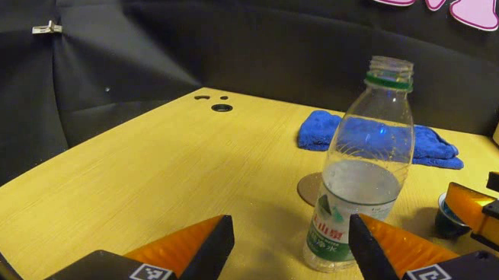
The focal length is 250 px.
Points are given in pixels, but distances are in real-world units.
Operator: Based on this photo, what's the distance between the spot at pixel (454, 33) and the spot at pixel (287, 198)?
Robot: 555 millimetres
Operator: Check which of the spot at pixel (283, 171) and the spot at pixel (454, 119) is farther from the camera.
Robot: The spot at pixel (454, 119)
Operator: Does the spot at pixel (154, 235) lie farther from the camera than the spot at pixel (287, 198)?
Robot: No
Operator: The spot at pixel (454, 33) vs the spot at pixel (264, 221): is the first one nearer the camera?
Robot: No
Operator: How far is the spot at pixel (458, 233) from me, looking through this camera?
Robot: 207 millimetres
